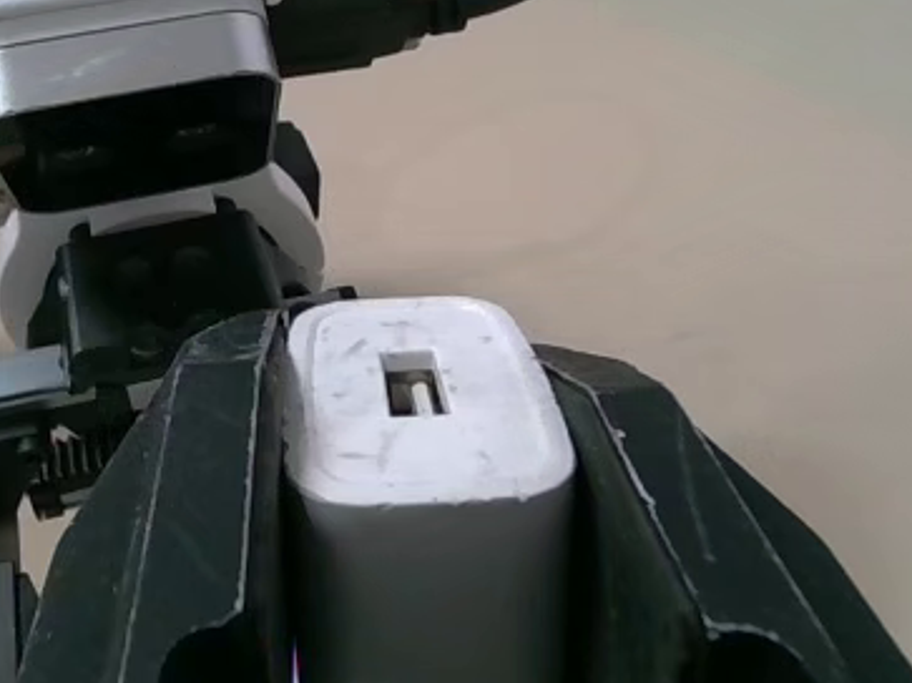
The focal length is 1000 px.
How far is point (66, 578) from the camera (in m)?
0.062
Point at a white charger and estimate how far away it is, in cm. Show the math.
Position in the image: (430, 518)
Opposite edges: (295, 563), (566, 563)
Span in the image = 566 - 295 = 271 px
Actual span ~ 2.0 cm
Depth = focal length * actual span / span in the image = 1000 * 2.0 / 271 = 7.4 cm
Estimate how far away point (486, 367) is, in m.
0.084
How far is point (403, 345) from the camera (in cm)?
8.8
